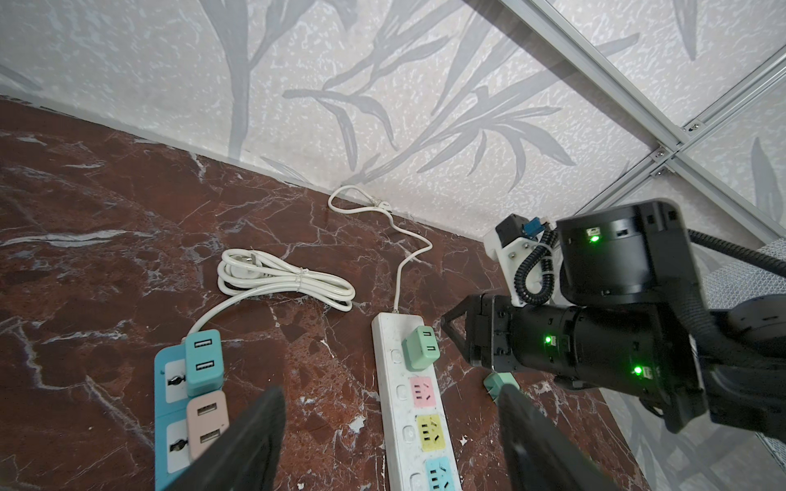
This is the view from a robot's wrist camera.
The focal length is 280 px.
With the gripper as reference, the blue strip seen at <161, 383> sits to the left.
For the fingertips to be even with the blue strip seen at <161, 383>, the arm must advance 4.3 in.
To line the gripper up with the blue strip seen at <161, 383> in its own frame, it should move 8.0 in to the left and 4.9 in down.
